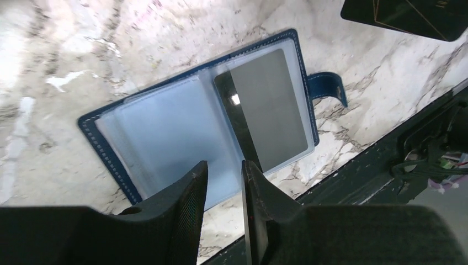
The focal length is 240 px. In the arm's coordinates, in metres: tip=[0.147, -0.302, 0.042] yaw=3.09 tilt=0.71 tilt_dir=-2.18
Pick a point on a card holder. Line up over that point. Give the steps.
Card holder: at (226, 114)
Going straight down, the gripper lands at: (211, 152)
Offset right in the image ≈ 0.011 m
Offset up in the image ≈ 0.027 m
Image right, in the arm's axes = (cos(yaw), sin(yaw)) = (cos(3.09), sin(3.09)) = (-0.999, 0.052)
Image up, in the arm's axes = (-sin(yaw), cos(yaw)) = (-0.052, -0.999)
Move = offset right × image right + offset up × image up = 0.011 × (-0.999, 0.052) + 0.027 × (-0.052, -0.999) = (-0.012, -0.026) m
New position = tip + move = (0.147, -0.302) + (-0.012, -0.026) = (0.135, -0.328) m
Length of the move = √((-0.012)² + (-0.026)²) = 0.029 m
Lined up before moving (within 0.02 m)? 0.029 ≥ 0.02, so no
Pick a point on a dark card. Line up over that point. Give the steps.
Dark card: at (431, 19)
Going straight down, the gripper lands at: (211, 152)
Offset right in the image ≈ 0.075 m
Offset up in the image ≈ 0.080 m
Image right, in the arm's axes = (cos(yaw), sin(yaw)) = (cos(3.09), sin(3.09)) = (-0.999, 0.052)
Image up, in the arm's axes = (-sin(yaw), cos(yaw)) = (-0.052, -0.999)
Move = offset right × image right + offset up × image up = 0.075 × (-0.999, 0.052) + 0.080 × (-0.052, -0.999) = (-0.079, -0.076) m
New position = tip + move = (0.147, -0.302) + (-0.079, -0.076) = (0.068, -0.378) m
Length of the move = √((-0.079)² + (-0.076)²) = 0.110 m
Lined up before moving (within 0.02 m)? 0.110 ≥ 0.02, so no
